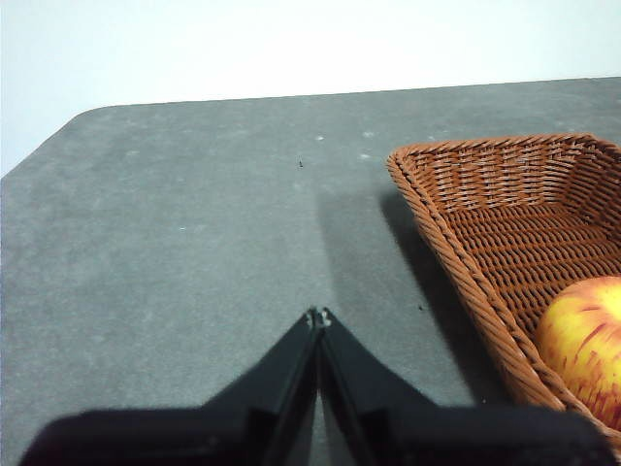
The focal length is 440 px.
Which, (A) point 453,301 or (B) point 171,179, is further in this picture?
(B) point 171,179

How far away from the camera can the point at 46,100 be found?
0.70m

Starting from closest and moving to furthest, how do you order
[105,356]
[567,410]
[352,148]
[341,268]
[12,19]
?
1. [567,410]
2. [105,356]
3. [341,268]
4. [352,148]
5. [12,19]

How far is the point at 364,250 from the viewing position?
35.8cm

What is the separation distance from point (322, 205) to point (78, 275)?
21.5 cm

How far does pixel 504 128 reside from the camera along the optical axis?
1.899 ft

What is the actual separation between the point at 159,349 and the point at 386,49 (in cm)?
61.1

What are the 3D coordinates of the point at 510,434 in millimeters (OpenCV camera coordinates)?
(23, 24, 53)

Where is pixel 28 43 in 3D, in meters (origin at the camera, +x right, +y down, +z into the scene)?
(-0.431, -0.284, 0.656)

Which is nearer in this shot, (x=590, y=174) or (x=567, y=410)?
(x=567, y=410)

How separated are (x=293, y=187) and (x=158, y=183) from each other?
0.14 meters

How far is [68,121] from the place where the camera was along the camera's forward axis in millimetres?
659

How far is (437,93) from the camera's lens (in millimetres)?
718

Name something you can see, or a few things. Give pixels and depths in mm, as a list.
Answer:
- brown wicker basket (505, 223): 364 mm
- red apple (586, 339): 183 mm

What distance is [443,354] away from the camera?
266mm

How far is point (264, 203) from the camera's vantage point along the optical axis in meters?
0.43

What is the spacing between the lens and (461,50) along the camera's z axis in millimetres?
728

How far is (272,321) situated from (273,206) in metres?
0.16
